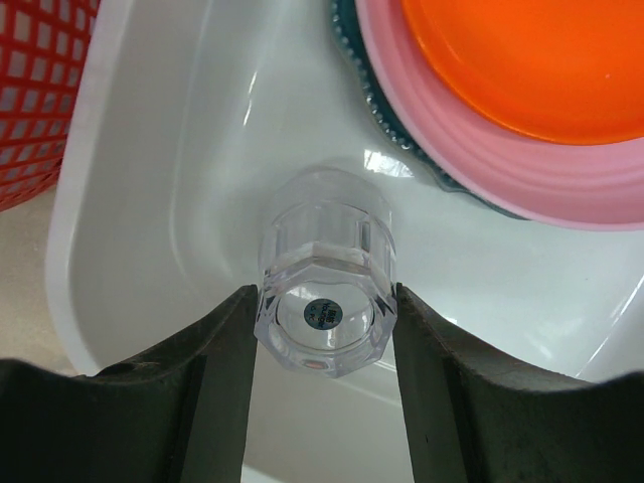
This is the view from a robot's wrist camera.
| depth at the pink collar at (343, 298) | No pink collar in this image. |
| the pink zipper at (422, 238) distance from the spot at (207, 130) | No pink zipper in view. |
